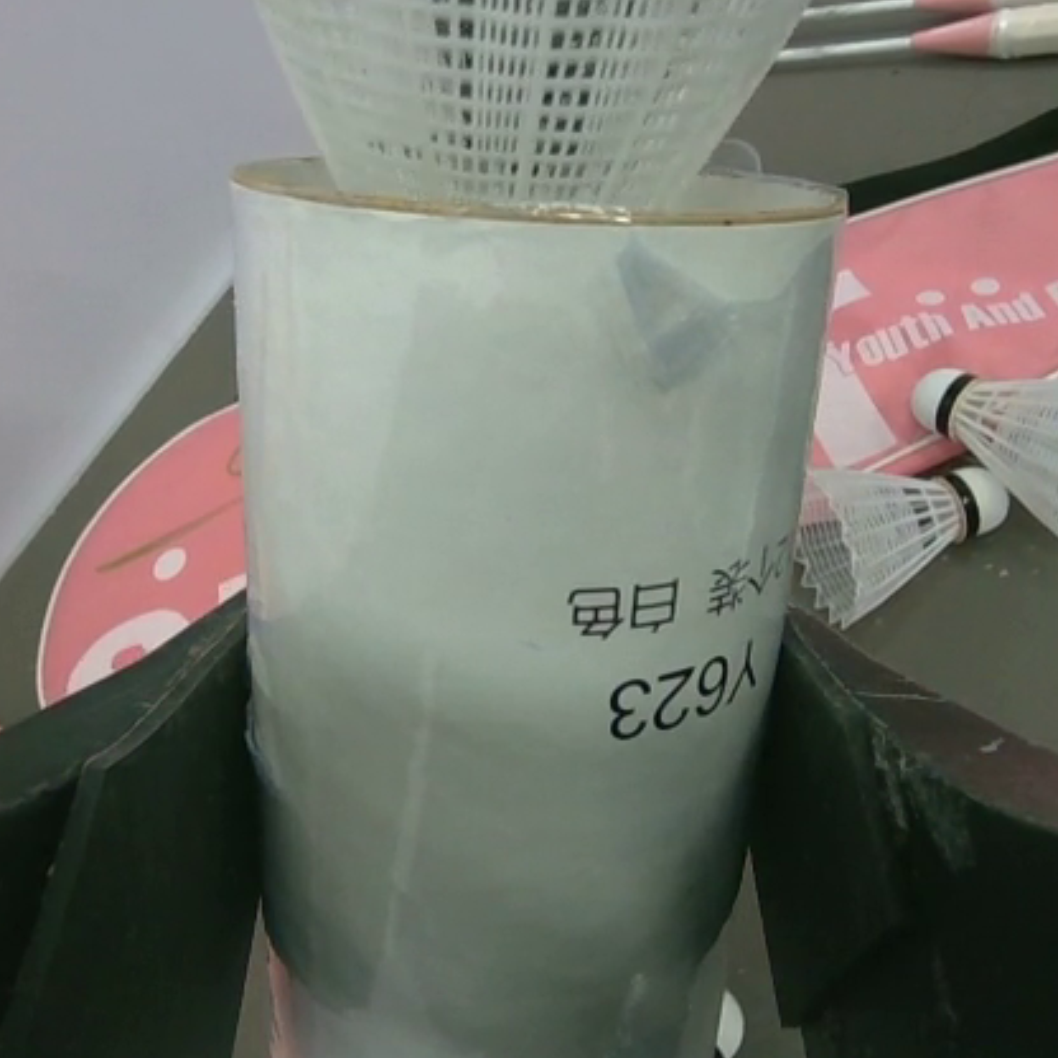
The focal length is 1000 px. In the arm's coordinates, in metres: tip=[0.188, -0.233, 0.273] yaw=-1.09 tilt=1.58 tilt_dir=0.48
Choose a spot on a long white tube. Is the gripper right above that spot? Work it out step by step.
Long white tube: pixel (515, 632)
Going straight down, the gripper lands at: (843, 997)
Offset right in the image ≈ 0.024 m (as if seen from straight overhead; perspective puts the point's pixel left of the landing spot)
Offset up in the image ≈ -0.038 m (as if seen from straight overhead; perspective puts the point's pixel above the landing spot)
Image right, in the arm's axes = (cos(yaw), sin(yaw)) = (cos(-1.09), sin(-1.09)) = (0.462, -0.887)
Image up, in the arm's axes = (-sin(yaw), cos(yaw)) = (0.887, 0.462)
Move = offset right * image right + offset up * image up = 0.024 * (0.462, -0.887) + (-0.038) * (0.887, 0.462) = (-0.023, -0.039) m
Target = tip + move = (0.188, -0.233) + (-0.023, -0.039) = (0.165, -0.272) m
Length of the move = sqrt((-0.023)^2 + (-0.039)^2) = 0.045 m
Lined up (within 0.02 m)? 0.045 >= 0.02, so no
